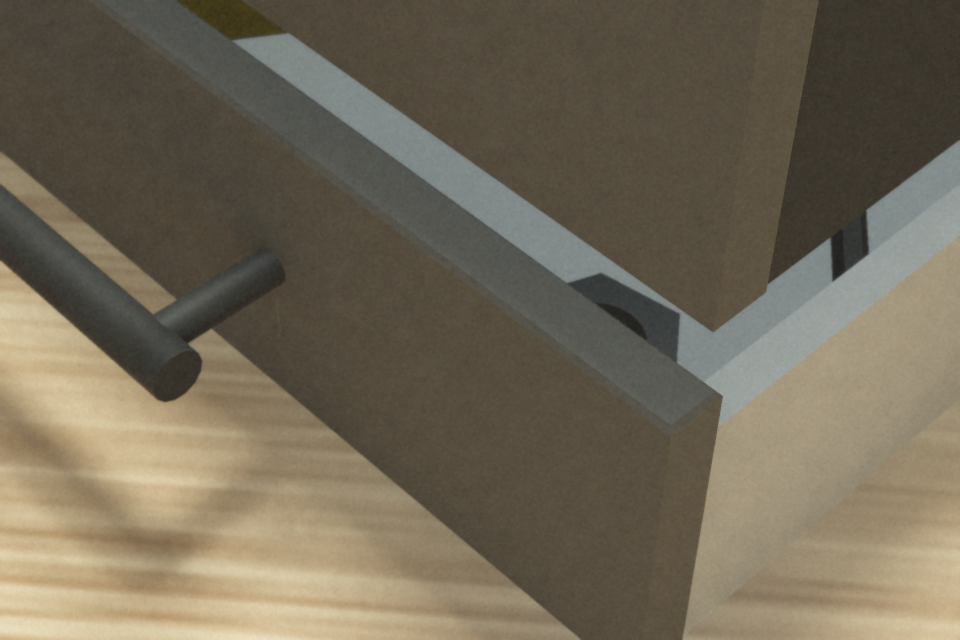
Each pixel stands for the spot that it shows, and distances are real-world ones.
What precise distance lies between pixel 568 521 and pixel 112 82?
0.125 m

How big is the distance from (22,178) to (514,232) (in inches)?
4.66

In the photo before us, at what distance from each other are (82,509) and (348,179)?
0.100 metres

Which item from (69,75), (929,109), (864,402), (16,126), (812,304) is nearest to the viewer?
(929,109)

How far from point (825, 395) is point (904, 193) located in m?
0.107

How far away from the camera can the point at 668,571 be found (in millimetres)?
328

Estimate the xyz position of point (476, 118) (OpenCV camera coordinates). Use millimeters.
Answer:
(-1, -31, 305)

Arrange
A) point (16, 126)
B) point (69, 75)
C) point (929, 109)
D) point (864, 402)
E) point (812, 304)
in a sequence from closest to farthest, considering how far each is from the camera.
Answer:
point (929, 109), point (812, 304), point (864, 402), point (69, 75), point (16, 126)

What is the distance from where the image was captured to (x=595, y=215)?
0.295m

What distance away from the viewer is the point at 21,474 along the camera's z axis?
39.6 cm

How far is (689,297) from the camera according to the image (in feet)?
0.944

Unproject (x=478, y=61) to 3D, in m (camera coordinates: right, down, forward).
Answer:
(0.000, -0.039, 0.297)

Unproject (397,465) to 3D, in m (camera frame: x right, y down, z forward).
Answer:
(-0.016, 0.027, 0.372)

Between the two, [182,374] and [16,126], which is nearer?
[182,374]

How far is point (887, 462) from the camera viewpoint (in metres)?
0.403

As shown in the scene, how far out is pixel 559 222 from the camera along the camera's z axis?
0.303m

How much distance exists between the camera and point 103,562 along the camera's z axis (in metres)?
0.381

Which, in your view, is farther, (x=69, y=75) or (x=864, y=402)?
(x=69, y=75)

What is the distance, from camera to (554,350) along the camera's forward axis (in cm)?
31.0

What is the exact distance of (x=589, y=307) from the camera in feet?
1.032

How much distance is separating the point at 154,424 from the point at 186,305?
0.057 meters

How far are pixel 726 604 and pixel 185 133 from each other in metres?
0.136

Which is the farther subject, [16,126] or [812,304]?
[16,126]
